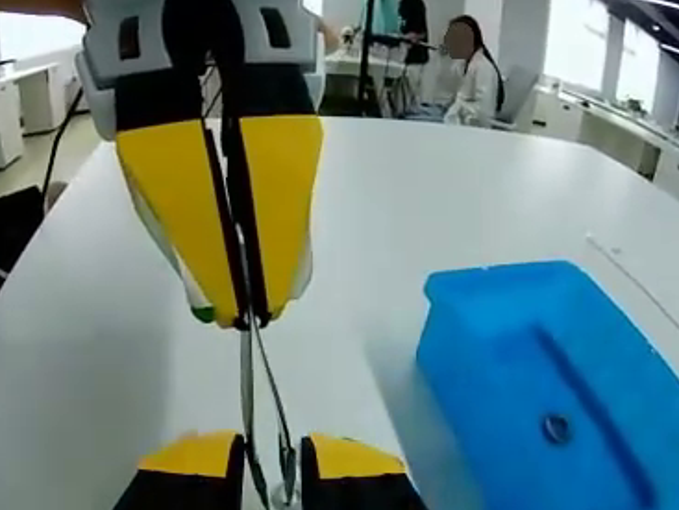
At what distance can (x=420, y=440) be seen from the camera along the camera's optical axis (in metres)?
0.170

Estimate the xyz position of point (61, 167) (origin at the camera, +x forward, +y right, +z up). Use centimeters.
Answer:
(222.6, -194.5, 64.8)

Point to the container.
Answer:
[642,418]

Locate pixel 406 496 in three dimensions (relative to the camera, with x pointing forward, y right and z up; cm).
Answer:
(7.4, 1.7, -5.2)

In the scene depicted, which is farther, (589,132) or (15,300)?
(589,132)

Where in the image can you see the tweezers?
(248, 396)

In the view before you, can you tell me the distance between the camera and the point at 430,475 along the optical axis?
0.154 m

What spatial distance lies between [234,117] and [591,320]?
232mm

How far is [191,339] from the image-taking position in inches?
8.09

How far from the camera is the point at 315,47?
4.23 inches

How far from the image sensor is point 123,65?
85mm

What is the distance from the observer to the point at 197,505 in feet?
0.215

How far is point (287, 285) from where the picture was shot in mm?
80

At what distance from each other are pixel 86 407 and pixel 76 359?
36 millimetres

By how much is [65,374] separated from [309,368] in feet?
0.441

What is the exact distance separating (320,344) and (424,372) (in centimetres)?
6.0

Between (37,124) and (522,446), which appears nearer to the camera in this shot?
(522,446)

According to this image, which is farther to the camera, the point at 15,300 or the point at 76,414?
the point at 15,300

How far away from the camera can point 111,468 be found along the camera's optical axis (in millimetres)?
130
